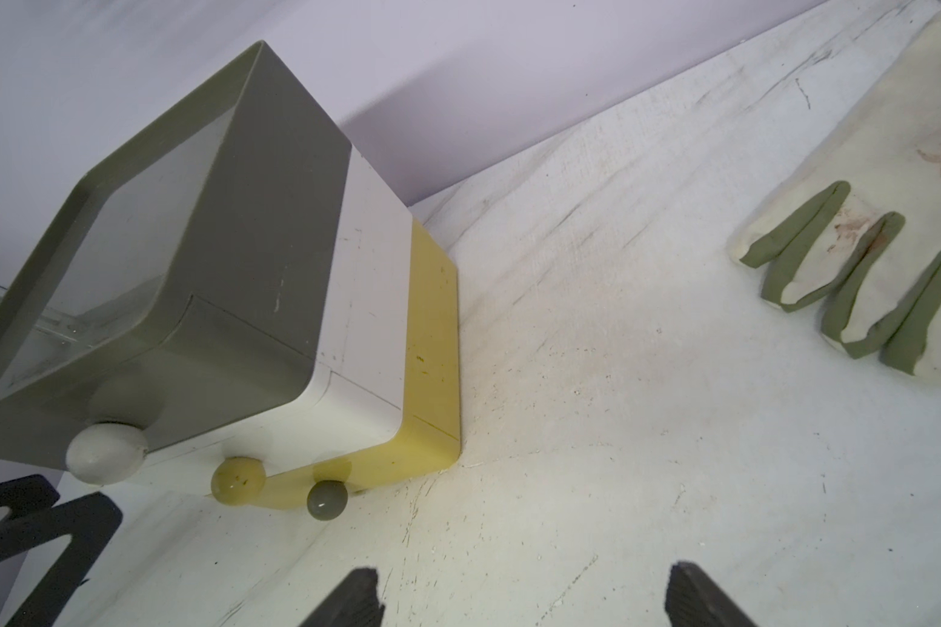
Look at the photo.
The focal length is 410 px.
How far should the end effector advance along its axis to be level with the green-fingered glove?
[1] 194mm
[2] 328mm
1

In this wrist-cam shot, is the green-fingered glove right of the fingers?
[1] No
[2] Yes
2

